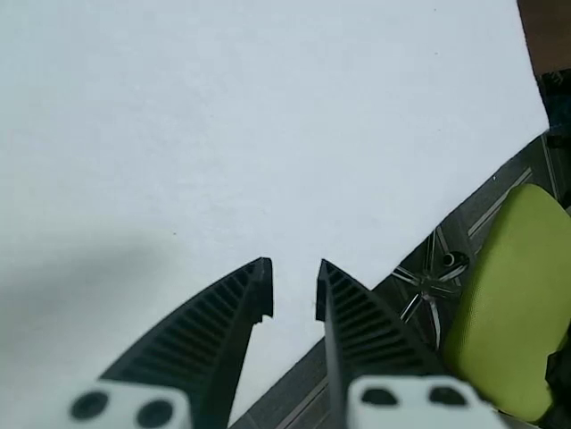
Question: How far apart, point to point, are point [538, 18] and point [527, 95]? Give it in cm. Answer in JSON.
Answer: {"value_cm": 103.8}

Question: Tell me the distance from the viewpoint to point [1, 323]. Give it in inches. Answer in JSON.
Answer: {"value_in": 5.2}

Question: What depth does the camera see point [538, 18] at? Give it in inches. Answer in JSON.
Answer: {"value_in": 42.4}

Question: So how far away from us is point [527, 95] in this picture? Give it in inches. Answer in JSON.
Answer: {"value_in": 11.0}

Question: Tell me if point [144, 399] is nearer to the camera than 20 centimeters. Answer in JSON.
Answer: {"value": true}

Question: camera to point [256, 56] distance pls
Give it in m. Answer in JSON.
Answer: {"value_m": 0.172}

